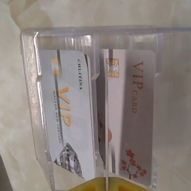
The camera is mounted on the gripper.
the credit cards at (x=69, y=117) from gripper fingertips - 6.6 cm
